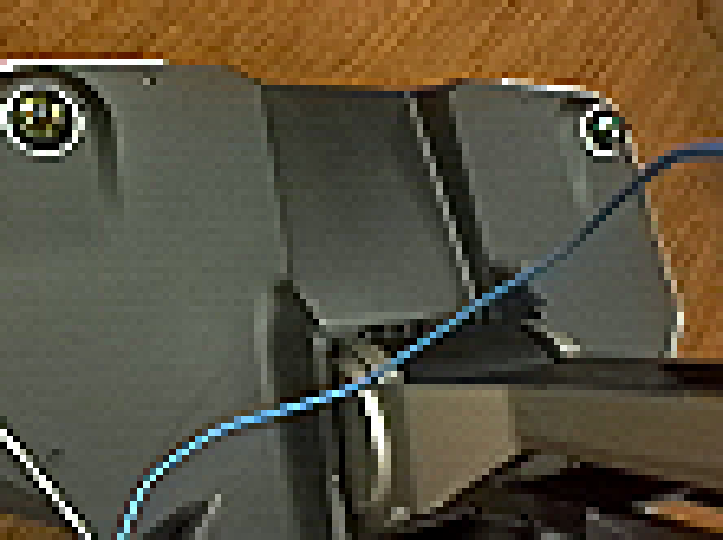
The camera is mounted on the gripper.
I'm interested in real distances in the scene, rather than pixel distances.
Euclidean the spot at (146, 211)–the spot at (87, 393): 5.5 in
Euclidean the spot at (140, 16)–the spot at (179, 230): 16.7 in
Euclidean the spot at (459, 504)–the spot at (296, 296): 7.6 in
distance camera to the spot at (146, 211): 17.0 in
